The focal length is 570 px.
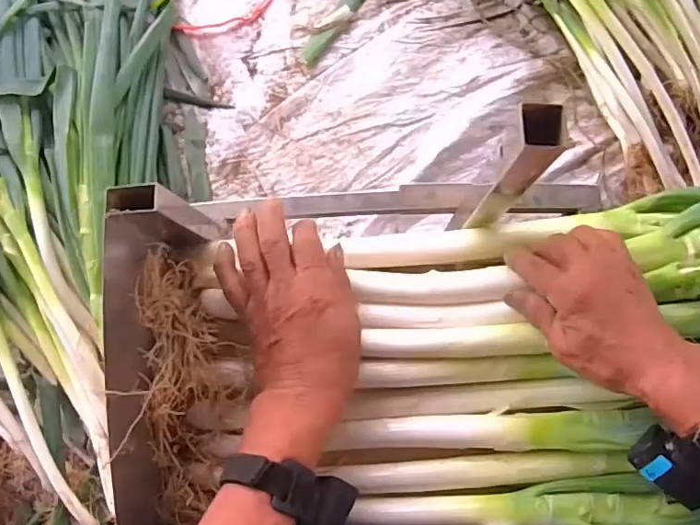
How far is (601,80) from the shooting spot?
674mm

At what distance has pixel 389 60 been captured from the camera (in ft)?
2.499

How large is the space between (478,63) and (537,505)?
0.584 m

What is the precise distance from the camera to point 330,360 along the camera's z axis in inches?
16.16

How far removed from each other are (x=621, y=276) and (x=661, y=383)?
8.8cm

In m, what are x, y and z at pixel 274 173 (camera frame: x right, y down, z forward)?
(-0.100, -0.119, 0.744)

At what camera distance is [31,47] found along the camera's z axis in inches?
28.56

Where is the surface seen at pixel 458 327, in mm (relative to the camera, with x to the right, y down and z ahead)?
(82, 49, 423)

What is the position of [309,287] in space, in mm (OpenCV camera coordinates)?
(-30, 18, 419)

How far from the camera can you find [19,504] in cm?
68.8

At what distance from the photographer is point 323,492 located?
385mm

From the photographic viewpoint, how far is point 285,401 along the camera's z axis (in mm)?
384

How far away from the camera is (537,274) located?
1.314 ft

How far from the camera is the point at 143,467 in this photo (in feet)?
1.273
